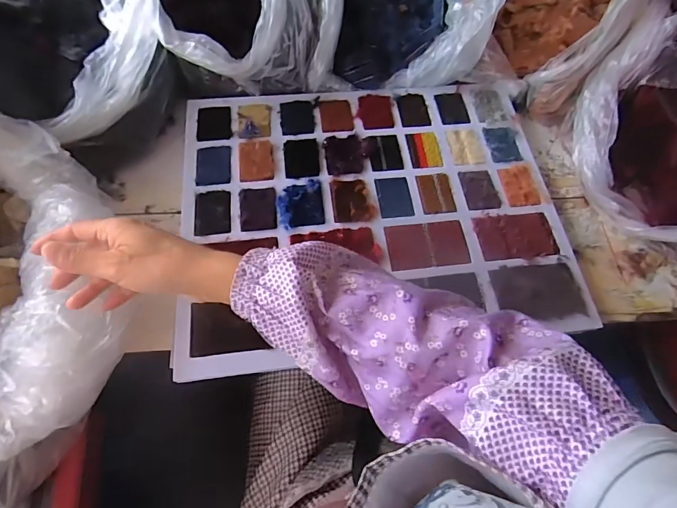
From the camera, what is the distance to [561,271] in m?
0.450

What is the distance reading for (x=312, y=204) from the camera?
0.472m

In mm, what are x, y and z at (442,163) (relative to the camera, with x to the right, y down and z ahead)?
(128, -112, 511)

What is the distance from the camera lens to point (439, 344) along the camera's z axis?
10.54 inches

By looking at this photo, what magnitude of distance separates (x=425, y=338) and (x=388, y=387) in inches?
1.69

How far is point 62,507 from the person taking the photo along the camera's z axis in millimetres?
405

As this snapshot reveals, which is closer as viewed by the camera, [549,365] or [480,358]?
[549,365]

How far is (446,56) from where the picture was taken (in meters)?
0.522

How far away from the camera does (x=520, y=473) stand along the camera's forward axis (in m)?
0.226

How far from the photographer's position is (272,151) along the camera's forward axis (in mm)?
503

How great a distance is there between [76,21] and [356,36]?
0.343 m

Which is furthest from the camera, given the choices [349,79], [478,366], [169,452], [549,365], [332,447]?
[169,452]

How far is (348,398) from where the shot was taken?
1.007 feet

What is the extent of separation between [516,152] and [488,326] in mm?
330

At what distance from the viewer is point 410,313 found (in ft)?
0.903

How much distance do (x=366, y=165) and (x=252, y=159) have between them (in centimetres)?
13.6

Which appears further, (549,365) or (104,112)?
(104,112)

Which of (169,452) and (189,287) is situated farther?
(169,452)

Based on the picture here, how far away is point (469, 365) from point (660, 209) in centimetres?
39.4

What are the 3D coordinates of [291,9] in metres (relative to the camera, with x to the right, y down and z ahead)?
(-0.057, -0.301, 0.505)

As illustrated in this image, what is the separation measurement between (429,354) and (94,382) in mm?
295

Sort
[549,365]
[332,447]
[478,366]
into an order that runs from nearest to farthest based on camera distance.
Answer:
[549,365]
[478,366]
[332,447]

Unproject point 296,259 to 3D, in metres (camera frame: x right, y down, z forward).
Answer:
(-0.028, 0.003, 0.277)
